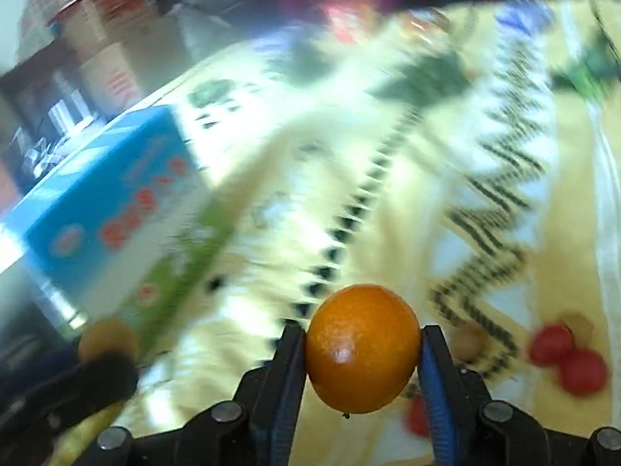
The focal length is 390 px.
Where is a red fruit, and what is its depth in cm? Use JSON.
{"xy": [552, 345], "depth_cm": 19.7}
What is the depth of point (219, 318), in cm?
28.4
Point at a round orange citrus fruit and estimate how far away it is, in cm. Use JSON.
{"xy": [363, 339], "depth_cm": 9.9}
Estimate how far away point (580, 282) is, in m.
0.238
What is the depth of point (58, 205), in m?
0.201
